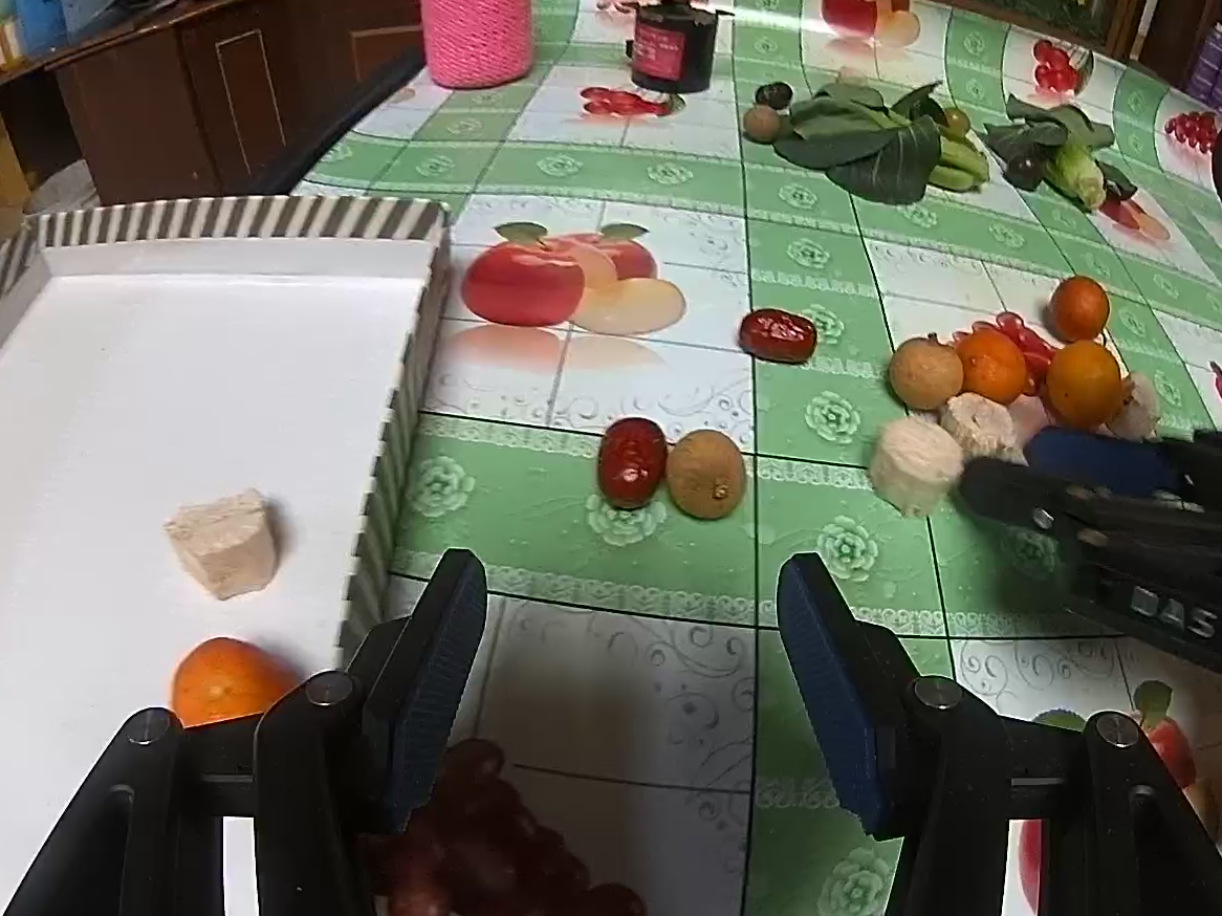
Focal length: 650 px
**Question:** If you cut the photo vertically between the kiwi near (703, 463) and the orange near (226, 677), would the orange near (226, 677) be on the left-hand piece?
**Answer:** yes

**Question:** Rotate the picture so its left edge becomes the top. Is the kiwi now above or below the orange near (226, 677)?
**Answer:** below

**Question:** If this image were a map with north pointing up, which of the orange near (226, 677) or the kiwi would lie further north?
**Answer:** the kiwi

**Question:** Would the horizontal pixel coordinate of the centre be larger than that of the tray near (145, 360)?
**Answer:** yes

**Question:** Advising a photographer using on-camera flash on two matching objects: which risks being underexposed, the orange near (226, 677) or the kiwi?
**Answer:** the kiwi

